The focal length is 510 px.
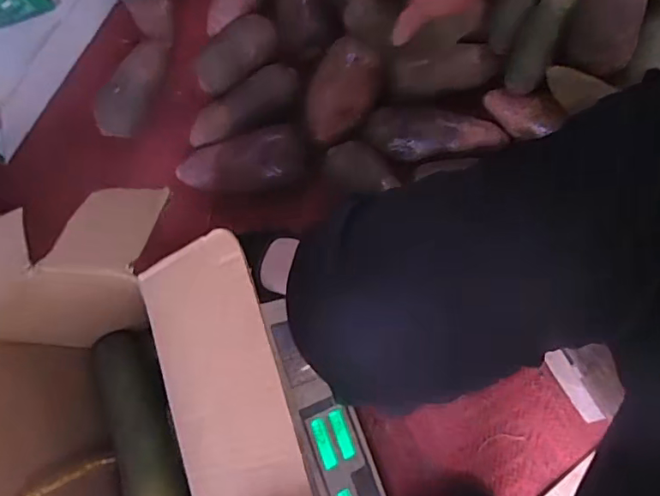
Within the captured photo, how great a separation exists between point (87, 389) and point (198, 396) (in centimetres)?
21.8

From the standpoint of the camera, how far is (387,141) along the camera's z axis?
677mm

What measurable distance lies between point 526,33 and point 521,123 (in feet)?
0.36

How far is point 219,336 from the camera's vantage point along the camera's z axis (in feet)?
0.91

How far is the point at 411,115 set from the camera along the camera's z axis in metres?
0.69

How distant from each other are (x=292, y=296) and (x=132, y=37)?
672mm

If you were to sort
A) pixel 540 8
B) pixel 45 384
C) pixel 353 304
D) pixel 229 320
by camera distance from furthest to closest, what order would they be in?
1. pixel 540 8
2. pixel 45 384
3. pixel 353 304
4. pixel 229 320

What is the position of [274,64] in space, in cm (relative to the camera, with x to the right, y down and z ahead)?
(-7.4, -24.5, 68.0)

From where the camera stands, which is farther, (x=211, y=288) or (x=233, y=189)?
(x=233, y=189)

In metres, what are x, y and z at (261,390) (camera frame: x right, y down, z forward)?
(-0.035, 0.072, 0.257)

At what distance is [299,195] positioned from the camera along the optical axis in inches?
26.48

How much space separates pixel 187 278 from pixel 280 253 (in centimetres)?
33.6

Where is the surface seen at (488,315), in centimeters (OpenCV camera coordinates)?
(10.0, 4.3, 32.2)

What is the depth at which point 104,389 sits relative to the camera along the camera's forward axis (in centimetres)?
46.4

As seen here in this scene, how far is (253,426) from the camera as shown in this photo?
0.856 feet

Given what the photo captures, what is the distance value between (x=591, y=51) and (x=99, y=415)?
0.68m

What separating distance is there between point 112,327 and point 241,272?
11.18 inches

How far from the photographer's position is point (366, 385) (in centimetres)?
27.7

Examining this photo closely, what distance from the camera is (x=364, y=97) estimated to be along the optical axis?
2.227ft

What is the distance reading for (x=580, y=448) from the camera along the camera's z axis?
0.65 metres

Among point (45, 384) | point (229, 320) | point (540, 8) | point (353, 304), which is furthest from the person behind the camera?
point (540, 8)

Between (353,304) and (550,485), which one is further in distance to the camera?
(550,485)

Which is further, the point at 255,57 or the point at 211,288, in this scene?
the point at 255,57
